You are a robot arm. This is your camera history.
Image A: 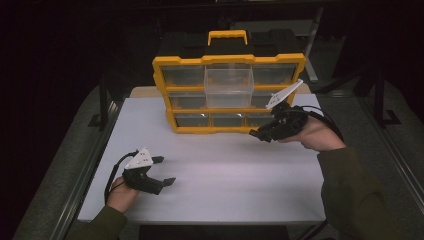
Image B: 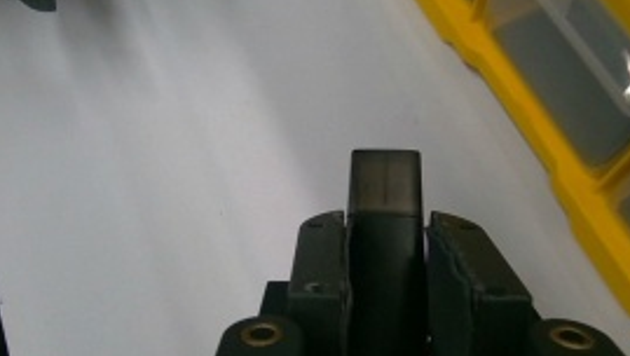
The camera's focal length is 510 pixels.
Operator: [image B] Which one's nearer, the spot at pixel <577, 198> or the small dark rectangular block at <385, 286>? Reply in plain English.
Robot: Should be the small dark rectangular block at <385, 286>.
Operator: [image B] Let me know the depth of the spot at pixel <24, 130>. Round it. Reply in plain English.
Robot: Approximately 33 cm.
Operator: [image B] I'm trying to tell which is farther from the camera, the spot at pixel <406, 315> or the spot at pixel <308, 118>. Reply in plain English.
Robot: Looks like the spot at pixel <308, 118>.
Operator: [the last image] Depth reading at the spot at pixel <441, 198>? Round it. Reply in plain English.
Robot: 28 cm, roughly.
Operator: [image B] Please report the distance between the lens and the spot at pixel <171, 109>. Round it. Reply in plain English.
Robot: Close to 33 cm.
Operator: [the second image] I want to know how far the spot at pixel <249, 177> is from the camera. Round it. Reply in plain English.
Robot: Somewhere near 30 cm.
